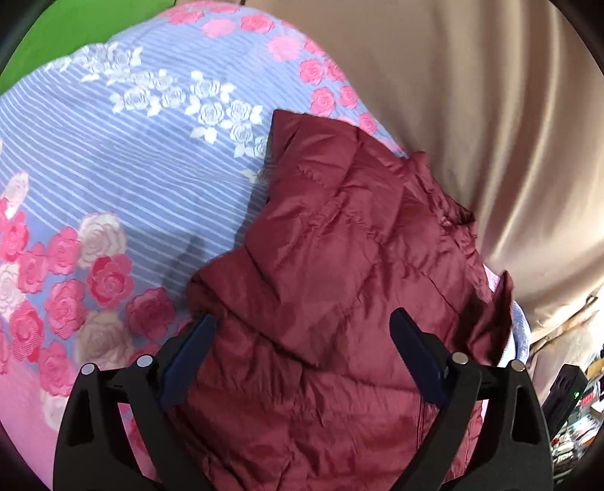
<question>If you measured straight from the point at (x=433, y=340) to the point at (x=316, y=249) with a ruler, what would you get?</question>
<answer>approx. 11cm</answer>
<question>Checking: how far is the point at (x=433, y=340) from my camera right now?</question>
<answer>approx. 8cm</answer>
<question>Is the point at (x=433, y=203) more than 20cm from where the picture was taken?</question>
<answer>yes</answer>
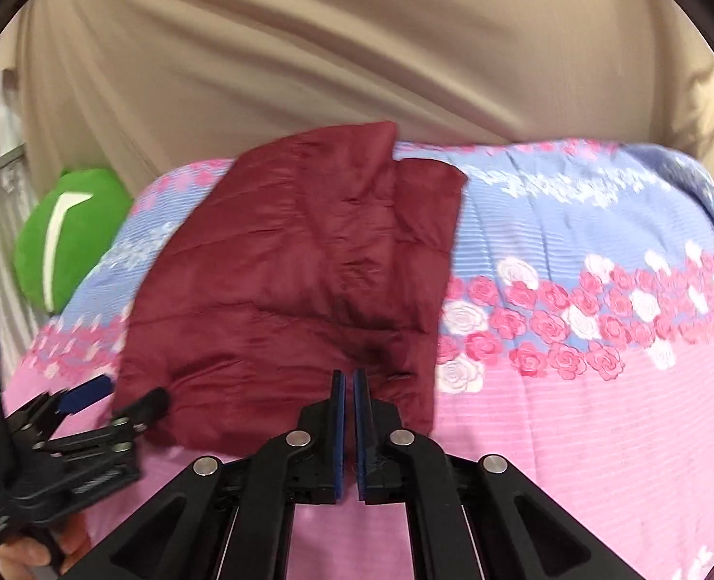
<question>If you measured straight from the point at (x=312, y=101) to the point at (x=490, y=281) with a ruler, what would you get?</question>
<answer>approx. 37cm</answer>
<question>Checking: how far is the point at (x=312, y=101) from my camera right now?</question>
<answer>approx. 39cm</answer>
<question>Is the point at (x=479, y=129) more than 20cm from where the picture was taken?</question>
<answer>yes</answer>
